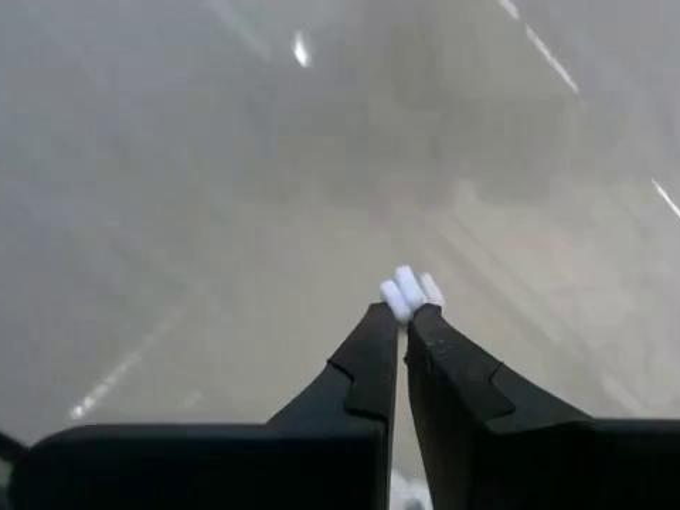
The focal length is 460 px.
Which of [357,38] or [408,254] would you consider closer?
[357,38]

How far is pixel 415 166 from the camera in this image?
0.459ft

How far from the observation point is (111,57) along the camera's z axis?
5.33 inches

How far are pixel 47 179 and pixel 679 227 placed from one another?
0.203 meters

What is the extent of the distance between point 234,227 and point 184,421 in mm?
88

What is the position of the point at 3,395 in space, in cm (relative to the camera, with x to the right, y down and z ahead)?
(-13.5, 5.7, 19.1)

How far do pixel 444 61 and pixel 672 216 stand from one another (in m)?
0.087

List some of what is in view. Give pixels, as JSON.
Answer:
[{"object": "small white trinket", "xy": [405, 295]}]

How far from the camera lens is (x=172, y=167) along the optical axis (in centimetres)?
14.7

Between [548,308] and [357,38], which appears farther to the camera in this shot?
[548,308]

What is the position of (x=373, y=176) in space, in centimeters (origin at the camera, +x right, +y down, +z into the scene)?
(1.0, -2.4, 14.2)

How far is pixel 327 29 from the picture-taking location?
0.417 ft

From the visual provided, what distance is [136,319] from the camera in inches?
6.72

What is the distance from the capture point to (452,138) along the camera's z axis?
13.6 cm

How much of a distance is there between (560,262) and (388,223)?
0.191 ft

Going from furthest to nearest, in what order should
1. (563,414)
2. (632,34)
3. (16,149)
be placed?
(16,149) → (632,34) → (563,414)

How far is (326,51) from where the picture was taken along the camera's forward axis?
129 mm

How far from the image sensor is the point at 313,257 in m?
0.155
